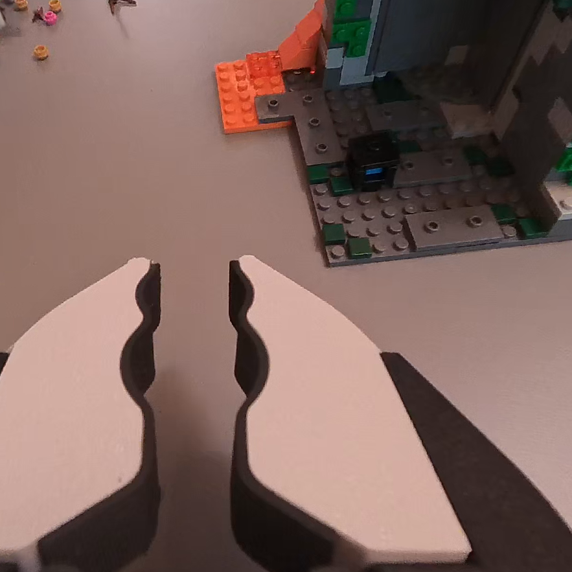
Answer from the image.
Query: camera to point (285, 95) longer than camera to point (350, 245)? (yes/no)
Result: yes
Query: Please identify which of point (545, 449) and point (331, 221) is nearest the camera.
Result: point (545, 449)
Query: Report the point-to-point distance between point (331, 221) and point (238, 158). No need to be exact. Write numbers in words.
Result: six centimetres
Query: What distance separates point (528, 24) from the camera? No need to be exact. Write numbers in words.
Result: twenty-one centimetres
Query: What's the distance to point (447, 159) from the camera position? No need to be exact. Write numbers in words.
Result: twenty-three centimetres
